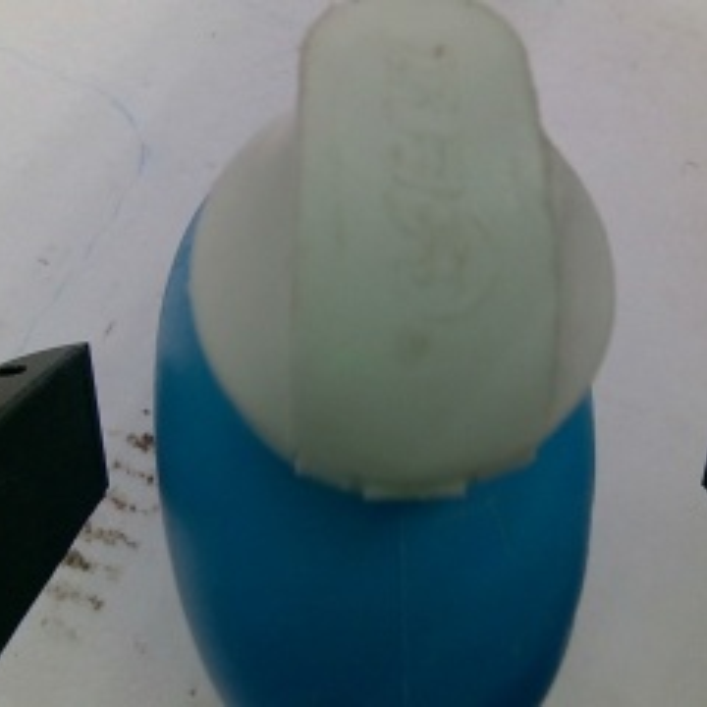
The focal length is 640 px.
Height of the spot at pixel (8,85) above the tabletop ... 0.000 meters.
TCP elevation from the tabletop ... 0.123 meters.
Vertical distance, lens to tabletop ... 0.233 meters.
